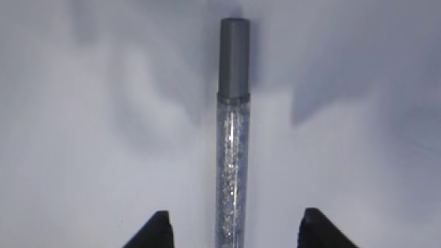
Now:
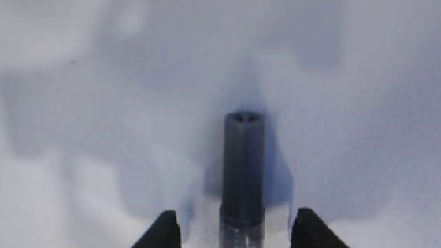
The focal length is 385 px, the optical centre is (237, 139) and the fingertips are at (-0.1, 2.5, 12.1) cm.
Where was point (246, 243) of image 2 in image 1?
[237, 117]
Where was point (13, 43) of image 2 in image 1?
out of view
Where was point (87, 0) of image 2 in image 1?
out of view
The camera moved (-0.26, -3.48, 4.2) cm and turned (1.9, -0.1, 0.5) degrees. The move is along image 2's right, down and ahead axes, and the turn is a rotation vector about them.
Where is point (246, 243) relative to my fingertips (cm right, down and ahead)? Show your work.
Same point in image 1: (237, 117)
Lens distortion: small
Corrected for the turn = (237, 117) rotated by (-1.9, 0.1, -0.5) degrees = (238, 130)
Shift in y = 130 - 243 = -113 px
Pixels from centre = 130 - 139 = -9 px
Depth = (focal length · move down - pixels from centre · move ahead) / shift = (385 · (-3.48) - (-9) · 4.2) / (-113) = (-1339.8 - (-37.8)) / (-113) = -1302 / (-113) = 11.5 cm
Right of the camera = (x - centre x) · depth / focal length = (246 - 237) · 11.5 / 385 = 0.3 cm
Down from the camera = (y - centre y) · depth / focal length = (243 - 139) · 11.5 / 385 = 3.1 cm
Offset = (right, down, depth) - fingertips = (0.3, 3.1, 11.5) - (-0.1, 2.5, 12.1) = (0.4, 0.6, -0.6) cm
Between the fingers? yes
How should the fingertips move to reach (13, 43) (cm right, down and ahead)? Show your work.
Same point in image 1: out of view, so can't triangulate
Depth by eye ≈ 10.8 cm
Right of the camera = (x - centre x) · depth / focal length = (13 - 237) · 10.8 / 385 = -6.3 cm
Down from the camera = (y - centre y) · depth / focal length = (43 - 139) · 10.8 / 385 = -2.7 cm
Offset = (right, down, depth) - fingertips = (-6.3, -2.7, 10.8) - (-0.1, 2.5, 12.1) = (-6.2, -5.2, -1.3) cm
Between the fingers? no
